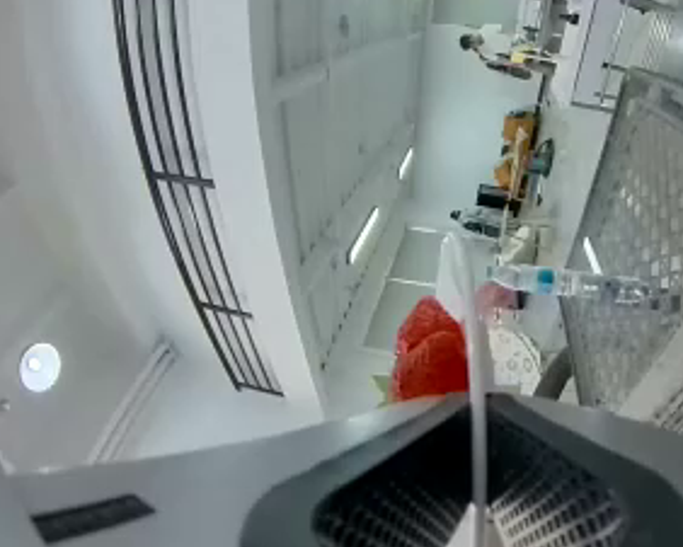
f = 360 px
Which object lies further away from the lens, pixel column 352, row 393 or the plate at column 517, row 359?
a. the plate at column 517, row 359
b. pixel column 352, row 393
b. pixel column 352, row 393
